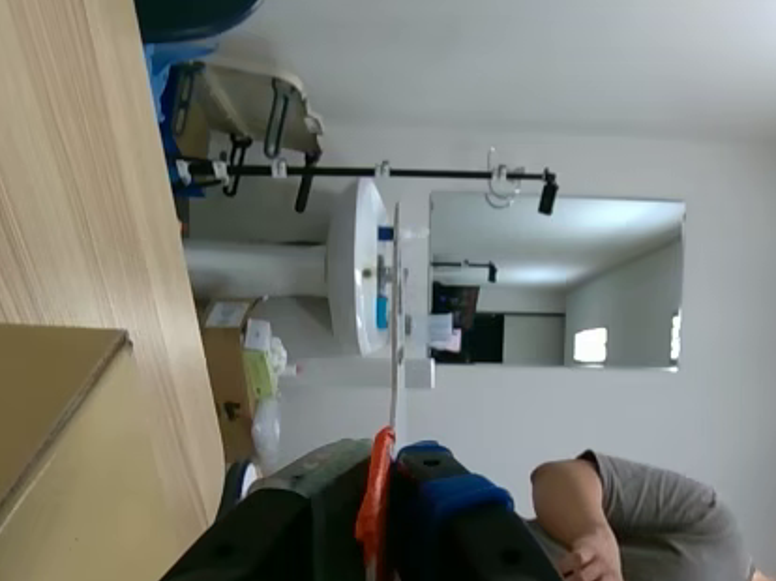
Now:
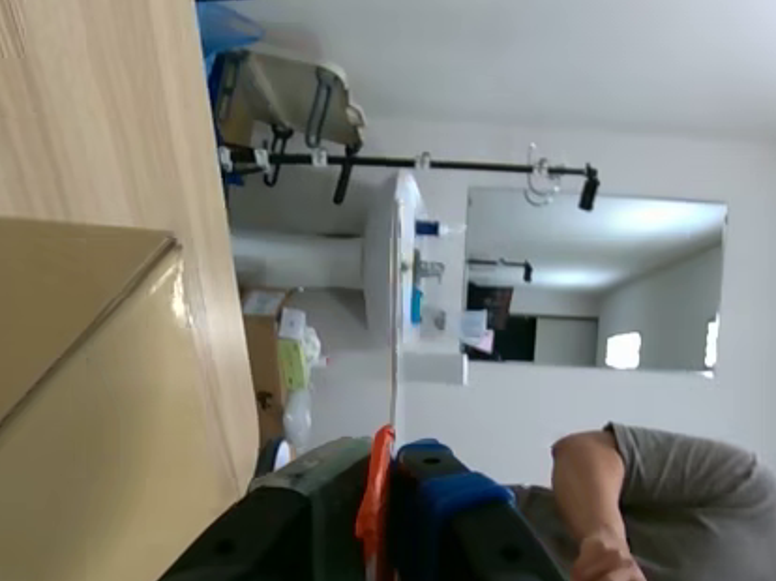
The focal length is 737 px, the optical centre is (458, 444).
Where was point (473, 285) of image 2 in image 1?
[438, 285]
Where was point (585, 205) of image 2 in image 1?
[545, 209]
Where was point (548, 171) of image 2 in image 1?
[507, 176]
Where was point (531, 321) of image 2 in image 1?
[498, 318]
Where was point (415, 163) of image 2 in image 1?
[375, 172]
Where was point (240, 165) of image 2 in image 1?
[199, 178]
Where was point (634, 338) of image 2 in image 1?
[601, 333]
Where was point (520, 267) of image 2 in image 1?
[484, 267]
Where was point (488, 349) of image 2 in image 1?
[456, 349]
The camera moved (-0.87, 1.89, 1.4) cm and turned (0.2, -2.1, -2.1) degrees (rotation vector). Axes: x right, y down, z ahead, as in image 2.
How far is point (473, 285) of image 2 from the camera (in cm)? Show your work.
Same point in image 1: (438, 285)
Lens distortion: small
Without the rotation = (438, 285) rotated by (-0.2, 2.1, 2.1) degrees = (471, 288)
Shift in y = 288 − 285 = 3 px, too small to triangulate
Estimated depth ≈ 257.8 cm
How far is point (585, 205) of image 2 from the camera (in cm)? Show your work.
Same point in image 1: (545, 209)
Lens distortion: small
Without the rotation = (545, 209) rotated by (-0.2, 2.1, 2.1) degrees = (581, 214)
Shift in y = 214 − 205 = 9 px, too small to triangulate
Estimated depth ≈ 173.4 cm
